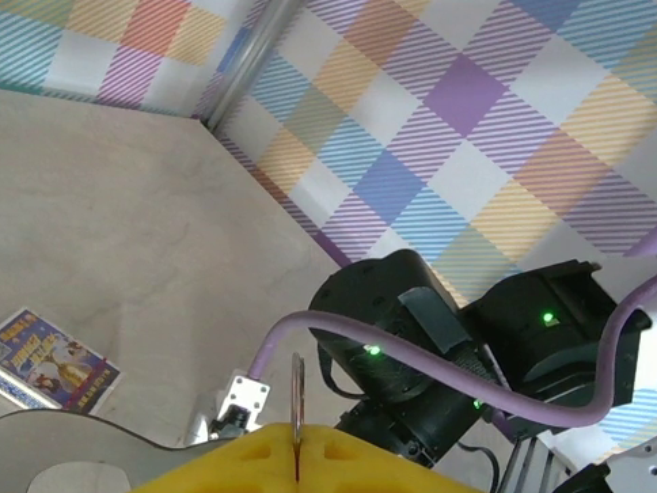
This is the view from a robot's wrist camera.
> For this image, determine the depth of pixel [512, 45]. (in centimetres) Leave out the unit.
76.3
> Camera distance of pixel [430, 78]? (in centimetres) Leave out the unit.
81.9
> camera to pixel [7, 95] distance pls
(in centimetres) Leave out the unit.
59.9
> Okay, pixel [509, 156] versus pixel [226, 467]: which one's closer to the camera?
pixel [226, 467]
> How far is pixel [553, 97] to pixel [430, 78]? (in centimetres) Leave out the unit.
17.5
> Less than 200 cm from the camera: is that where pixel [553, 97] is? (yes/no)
Yes
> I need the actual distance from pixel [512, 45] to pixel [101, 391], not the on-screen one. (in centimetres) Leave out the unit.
69.4
